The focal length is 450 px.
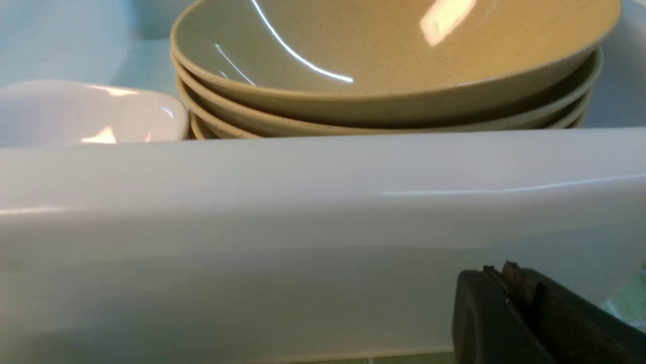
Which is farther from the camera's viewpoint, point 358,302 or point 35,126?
point 35,126

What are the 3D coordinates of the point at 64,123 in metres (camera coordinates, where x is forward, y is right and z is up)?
(0.258, -0.147, 0.036)

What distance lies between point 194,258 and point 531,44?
22.5cm

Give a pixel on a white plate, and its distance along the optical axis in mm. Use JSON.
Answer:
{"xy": [86, 114], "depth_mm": 260}

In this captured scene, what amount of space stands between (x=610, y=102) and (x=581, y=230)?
14.2 centimetres

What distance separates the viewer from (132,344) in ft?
0.567

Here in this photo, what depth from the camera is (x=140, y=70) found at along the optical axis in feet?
1.721

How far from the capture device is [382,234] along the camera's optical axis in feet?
0.472

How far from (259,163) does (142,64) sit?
0.462 metres

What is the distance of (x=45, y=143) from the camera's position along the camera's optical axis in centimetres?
25.2

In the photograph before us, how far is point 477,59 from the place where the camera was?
0.966ft

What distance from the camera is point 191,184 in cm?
13.1

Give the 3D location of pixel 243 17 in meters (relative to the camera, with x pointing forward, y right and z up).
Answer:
(0.292, -0.052, 0.108)

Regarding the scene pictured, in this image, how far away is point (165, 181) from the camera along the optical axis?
131 millimetres

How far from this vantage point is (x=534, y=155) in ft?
0.479

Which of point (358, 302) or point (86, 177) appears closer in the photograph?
point (86, 177)

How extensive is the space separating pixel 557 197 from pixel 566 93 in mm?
80

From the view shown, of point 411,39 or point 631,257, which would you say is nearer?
point 631,257
